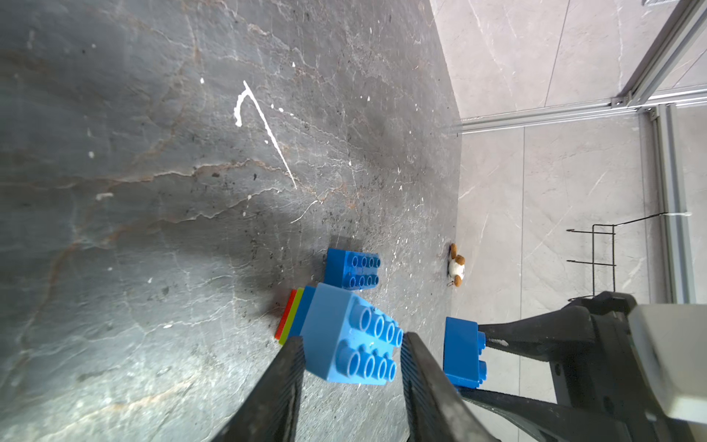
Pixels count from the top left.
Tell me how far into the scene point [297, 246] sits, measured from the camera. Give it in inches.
7.1
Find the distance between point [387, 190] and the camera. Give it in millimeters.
315
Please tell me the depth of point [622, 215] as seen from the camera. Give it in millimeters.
621
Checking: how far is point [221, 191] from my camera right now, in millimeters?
133
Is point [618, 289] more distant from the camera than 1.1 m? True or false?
False.
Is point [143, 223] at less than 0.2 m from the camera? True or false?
True.
